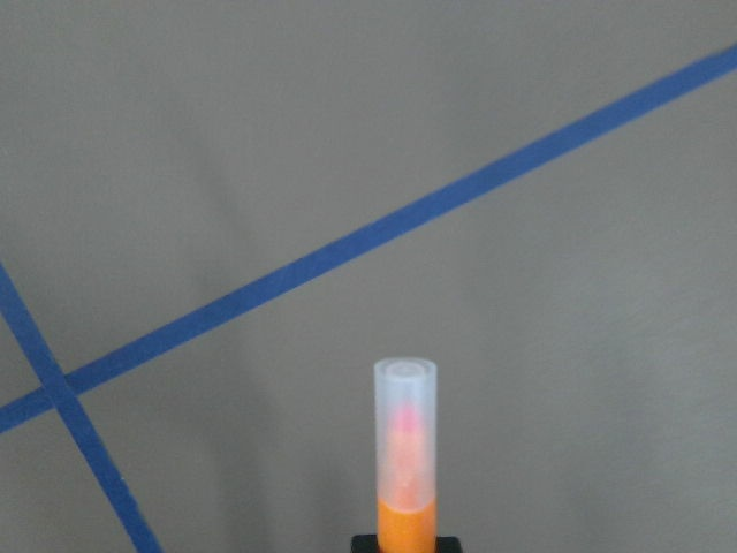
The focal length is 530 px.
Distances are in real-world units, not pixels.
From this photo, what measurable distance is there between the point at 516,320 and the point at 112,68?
0.22m

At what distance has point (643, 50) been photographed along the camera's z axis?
9.81 inches

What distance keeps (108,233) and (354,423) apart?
143mm

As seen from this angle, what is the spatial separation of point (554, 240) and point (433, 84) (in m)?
0.09

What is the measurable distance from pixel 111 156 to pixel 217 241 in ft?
0.20

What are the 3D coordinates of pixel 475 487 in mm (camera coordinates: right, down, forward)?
(51, 100, 255)

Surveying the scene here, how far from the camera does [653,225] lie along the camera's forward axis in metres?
0.25

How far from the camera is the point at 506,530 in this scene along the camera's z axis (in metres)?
0.26

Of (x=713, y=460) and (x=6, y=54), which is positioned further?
(x=713, y=460)

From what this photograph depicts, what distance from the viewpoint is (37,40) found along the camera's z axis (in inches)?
9.37

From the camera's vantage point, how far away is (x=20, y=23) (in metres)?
0.24

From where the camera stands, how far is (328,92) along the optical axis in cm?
24.5

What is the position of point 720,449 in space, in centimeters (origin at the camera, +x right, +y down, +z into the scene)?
(17.0, 8.3, 25.8)

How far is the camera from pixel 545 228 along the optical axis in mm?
251

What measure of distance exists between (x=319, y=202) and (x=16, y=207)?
0.450 ft

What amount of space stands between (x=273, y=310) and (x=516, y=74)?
0.515 feet

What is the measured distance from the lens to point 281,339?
0.814ft

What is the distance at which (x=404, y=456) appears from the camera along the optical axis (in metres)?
0.14

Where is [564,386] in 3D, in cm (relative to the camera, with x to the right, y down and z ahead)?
(9.3, 5.1, 25.4)
